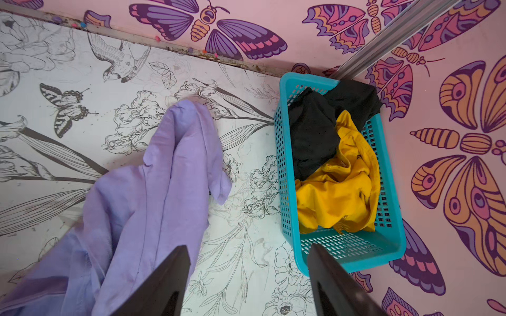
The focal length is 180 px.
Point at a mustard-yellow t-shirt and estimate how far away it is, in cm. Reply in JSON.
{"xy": [336, 196], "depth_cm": 33.4}
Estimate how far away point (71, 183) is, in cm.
29.4
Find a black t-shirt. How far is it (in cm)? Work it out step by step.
Position in the image: (314, 136)
Edge pixels: (299, 95), (340, 138)
Span in the image = sqrt((340 - 299)^2 + (138 - 95)^2) = 59 px
Actual span ≈ 12.4 cm
Distance from the camera = focal length * actual span / span in the image = 180 * 12.4 / 59 = 37.8 cm
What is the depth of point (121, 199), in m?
0.275
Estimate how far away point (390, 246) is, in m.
0.365
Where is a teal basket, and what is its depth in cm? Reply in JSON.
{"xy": [348, 254], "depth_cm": 33.8}
